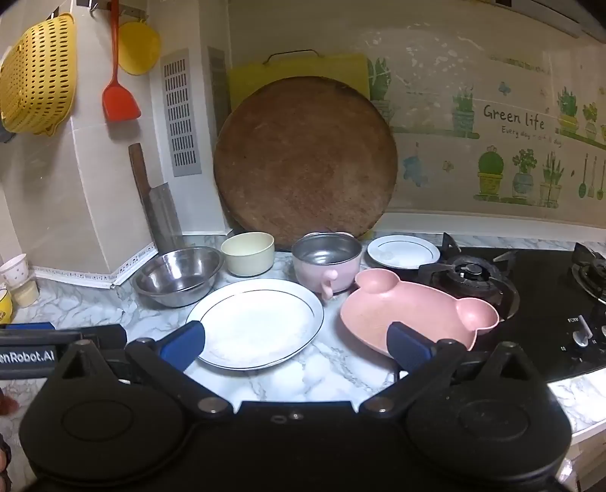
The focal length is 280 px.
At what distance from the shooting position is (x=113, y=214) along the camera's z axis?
1.569 feet

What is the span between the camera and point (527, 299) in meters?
0.391

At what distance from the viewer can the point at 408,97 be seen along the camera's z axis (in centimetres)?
55.5

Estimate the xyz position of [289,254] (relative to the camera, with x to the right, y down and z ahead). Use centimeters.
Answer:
(-1.8, -0.3, 68.3)

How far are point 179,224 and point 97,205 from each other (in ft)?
0.775

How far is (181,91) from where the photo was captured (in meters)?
0.533

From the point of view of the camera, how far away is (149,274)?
512 millimetres

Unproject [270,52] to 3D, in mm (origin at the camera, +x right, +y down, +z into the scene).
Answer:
(-68, -512, 569)

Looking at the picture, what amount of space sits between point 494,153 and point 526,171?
0.372 feet

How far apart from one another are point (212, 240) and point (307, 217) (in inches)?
9.90

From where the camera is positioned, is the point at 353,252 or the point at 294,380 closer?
the point at 294,380

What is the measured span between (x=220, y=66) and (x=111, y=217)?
17.31 inches

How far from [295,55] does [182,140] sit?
345mm

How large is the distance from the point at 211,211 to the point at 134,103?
0.331 meters

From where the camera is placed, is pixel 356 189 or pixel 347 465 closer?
pixel 347 465

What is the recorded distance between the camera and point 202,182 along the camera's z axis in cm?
64.0

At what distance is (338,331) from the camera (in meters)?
0.422

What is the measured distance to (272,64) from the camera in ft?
1.839

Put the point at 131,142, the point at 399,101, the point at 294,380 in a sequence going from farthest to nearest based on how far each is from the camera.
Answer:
the point at 399,101
the point at 131,142
the point at 294,380

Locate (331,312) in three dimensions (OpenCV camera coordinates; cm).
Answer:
(5.8, 9.7, 47.1)

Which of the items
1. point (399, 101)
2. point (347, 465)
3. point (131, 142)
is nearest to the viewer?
point (347, 465)

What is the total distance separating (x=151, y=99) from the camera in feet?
1.764

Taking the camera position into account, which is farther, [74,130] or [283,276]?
[283,276]
